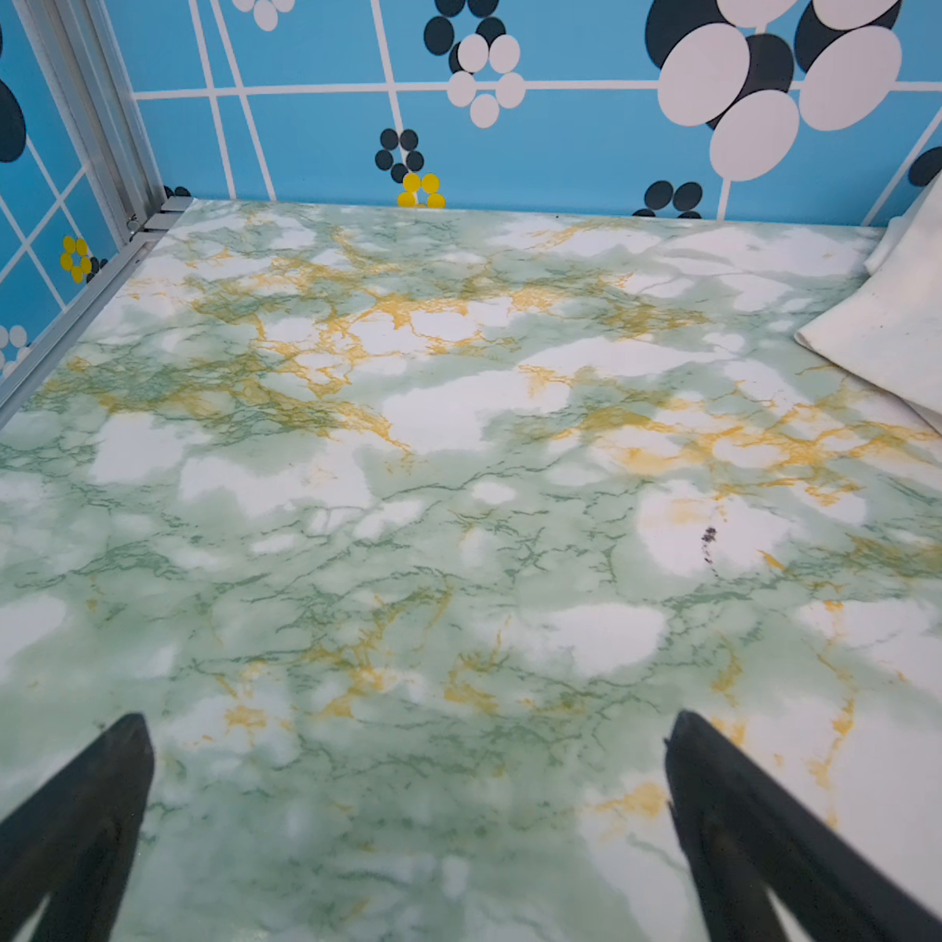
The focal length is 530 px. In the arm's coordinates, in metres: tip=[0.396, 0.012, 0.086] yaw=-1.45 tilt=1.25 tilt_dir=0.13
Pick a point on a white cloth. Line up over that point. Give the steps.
White cloth: at (940, 328)
Going straight down, the gripper lands at: (404, 839)
Gap right in the picture: about 0.280 m
Gap up in the picture: about 0.197 m
Picture right, in the arm's axes = (cos(yaw), sin(yaw)) = (cos(-1.45), sin(-1.45)) = (0.121, -0.993)
Picture up, in the arm's axes = (-sin(yaw), cos(yaw)) = (0.993, 0.121)
Move = gap right * picture right + gap up * picture up = 0.280 * (0.121, -0.993) + 0.197 * (0.993, 0.121) = (0.230, -0.254) m
Target = tip + move = (0.396, 0.012) + (0.230, -0.254) = (0.626, -0.242) m
Length of the move = sqrt(0.230^2 + (-0.254)^2) = 0.343 m
Lined up already (within 0.02 m)? 0.343 >= 0.02, so no
